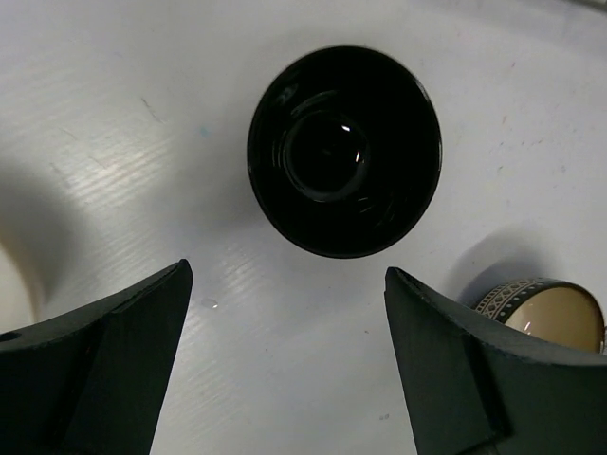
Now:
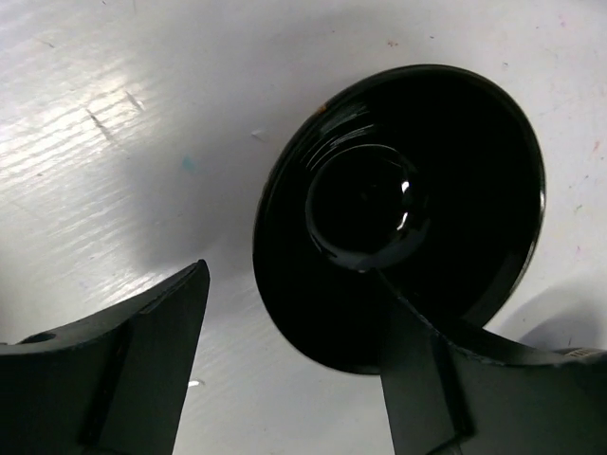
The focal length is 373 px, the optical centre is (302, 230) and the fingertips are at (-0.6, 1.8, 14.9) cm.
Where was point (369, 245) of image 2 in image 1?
[335, 186]
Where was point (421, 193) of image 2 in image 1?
[364, 144]
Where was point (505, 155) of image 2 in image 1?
[411, 107]
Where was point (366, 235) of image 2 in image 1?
[331, 178]
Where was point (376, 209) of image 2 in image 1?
[335, 159]
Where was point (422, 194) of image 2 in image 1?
[364, 144]
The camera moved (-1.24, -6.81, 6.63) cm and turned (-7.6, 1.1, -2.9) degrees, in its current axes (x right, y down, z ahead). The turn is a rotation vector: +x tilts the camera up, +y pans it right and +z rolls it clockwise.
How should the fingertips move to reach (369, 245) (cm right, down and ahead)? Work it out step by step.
Match in image 1: (335, 186)
Lens distortion: small
Corrected for the turn = (335, 186) rotated by (7.6, -1.1, 2.9) degrees = (332, 136)
Shift in y = 136 - 245 = -109 px
Pixels from centre = 136 - 230 = -94 px
Depth = (focal length · move down - pixels from centre · move ahead) / shift = (373 · (-6.81) - (-94) · 6.63) / (-109) = (-2540.13 - (-623.22)) / (-109) = -1916.91 / (-109) = 17.6 cm
Right of the camera = (x - centre x) · depth / focal length = (369 - 302) · 17.6 / 373 = 3.2 cm
Down from the camera = (y - centre y) · depth / focal length = (245 - 230) · 17.6 / 373 = 0.7 cm
From the fingertips = (right, down, depth) - fingertips = (3.2, 0.7, 17.6) - (-0.6, 1.8, 14.9) = (3.8, -1.1, 2.7) cm
Between the fingers? no
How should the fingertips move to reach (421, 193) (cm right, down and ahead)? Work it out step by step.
Match in image 1: (364, 144)
Lens distortion: small
Corrected for the turn = (364, 144) rotated by (7.6, -1.1, 2.9) degrees = (365, 94)
Shift in y = 94 - 193 = -99 px
Pixels from centre = 94 - 230 = -136 px
Depth = (focal length · move down - pixels from centre · move ahead) / shift = (373 · (-6.81) - (-136) · 6.63) / (-99) = (-2540.13 - (-901.68)) / (-99) = -1638.45 / (-99) = 16.6 cm
Right of the camera = (x - centre x) · depth / focal length = (421 - 302) · 16.6 / 373 = 5.3 cm
Down from the camera = (y - centre y) · depth / focal length = (193 - 230) · 16.6 / 373 = -1.6 cm
From the fingertips = (right, down, depth) - fingertips = (5.3, -1.6, 16.6) - (-0.6, 1.8, 14.9) = (5.9, -3.4, 1.7) cm
Between the fingers? no
